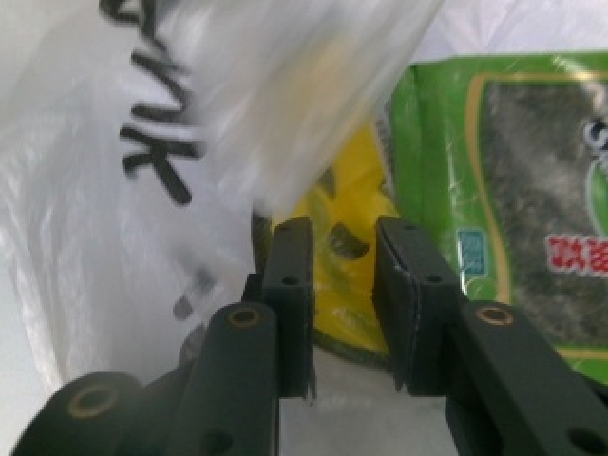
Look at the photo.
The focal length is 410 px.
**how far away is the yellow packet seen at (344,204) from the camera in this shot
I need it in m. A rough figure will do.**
0.11 m

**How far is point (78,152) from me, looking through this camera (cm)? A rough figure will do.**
16 cm

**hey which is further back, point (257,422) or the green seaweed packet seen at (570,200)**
the green seaweed packet seen at (570,200)

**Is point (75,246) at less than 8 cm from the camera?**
no

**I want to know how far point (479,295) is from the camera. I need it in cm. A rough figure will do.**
11 cm

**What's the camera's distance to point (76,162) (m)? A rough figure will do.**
0.16 m

